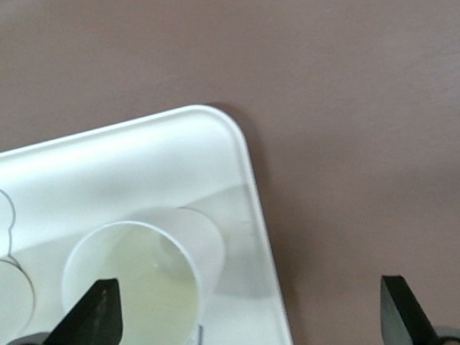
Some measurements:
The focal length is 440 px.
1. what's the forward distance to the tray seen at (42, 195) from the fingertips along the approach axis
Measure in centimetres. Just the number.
15.6
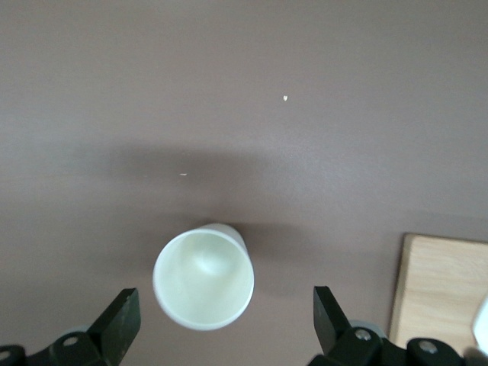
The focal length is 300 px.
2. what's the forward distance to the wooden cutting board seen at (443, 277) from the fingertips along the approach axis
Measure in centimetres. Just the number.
10.9
